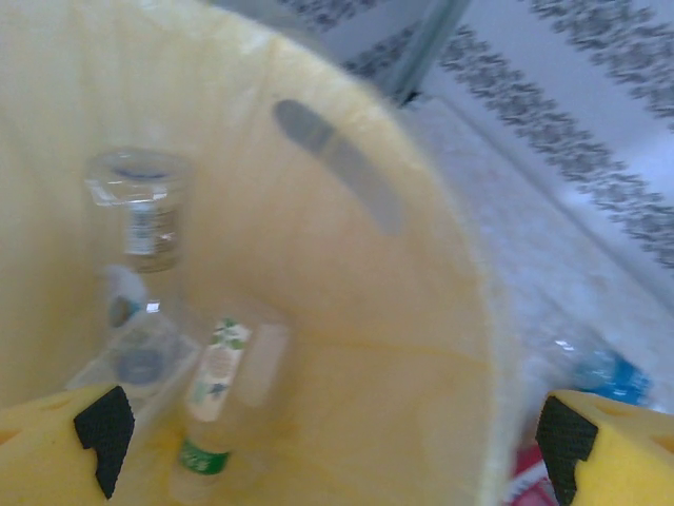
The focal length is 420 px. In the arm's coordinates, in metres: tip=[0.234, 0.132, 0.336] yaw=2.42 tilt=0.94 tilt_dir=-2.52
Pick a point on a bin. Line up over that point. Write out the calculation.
Bin: at (421, 316)
Going straight down, the gripper lands at: (228, 440)
Error right in the image ≈ 0.063 m
Error up in the image ≈ 0.048 m
Image right, in the arm's axes = (cos(yaw), sin(yaw)) = (cos(2.42), sin(2.42)) = (-0.751, 0.661)
Image up, in the arm's axes = (-sin(yaw), cos(yaw)) = (-0.661, -0.751)
Move = error right × image right + error up × image up = 0.063 × (-0.751, 0.661) + 0.048 × (-0.661, -0.751) = (-0.079, 0.006) m
New position = tip + move = (0.234, 0.132) + (-0.079, 0.006) = (0.155, 0.138) m
Length of the move = √((-0.079)² + 0.006²) = 0.079 m
Lined up already (within 0.02 m)? 0.079 ≥ 0.02, so no
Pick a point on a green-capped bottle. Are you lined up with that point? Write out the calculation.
Green-capped bottle: at (216, 406)
Going straight down, the gripper lands at: (228, 440)
Error right in the image ≈ -0.013 m
Error up in the image ≈ 0.023 m
Image right, in the arm's axes = (cos(yaw), sin(yaw)) = (cos(2.42), sin(2.42)) = (-0.751, 0.661)
Image up, in the arm's axes = (-sin(yaw), cos(yaw)) = (-0.661, -0.751)
Move = error right × image right + error up × image up = -0.013 × (-0.751, 0.661) + 0.023 × (-0.661, -0.751) = (-0.005, -0.026) m
New position = tip + move = (0.234, 0.132) + (-0.005, -0.026) = (0.229, 0.106) m
Length of the move = √((-0.005)² + (-0.026)²) = 0.026 m
Lined up (within 0.02 m)? 0.026 ≥ 0.02, so no
